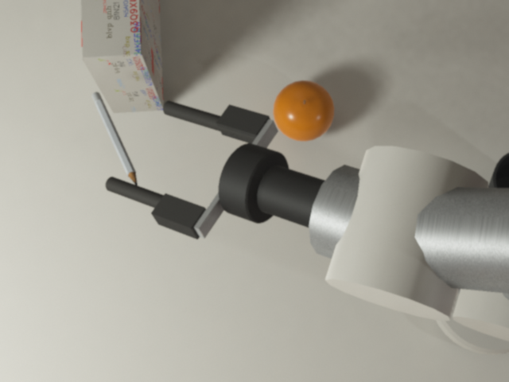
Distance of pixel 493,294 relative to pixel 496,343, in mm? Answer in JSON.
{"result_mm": 173}

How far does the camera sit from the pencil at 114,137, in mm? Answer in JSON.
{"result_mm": 1031}

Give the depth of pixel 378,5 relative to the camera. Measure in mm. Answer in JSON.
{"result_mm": 1279}

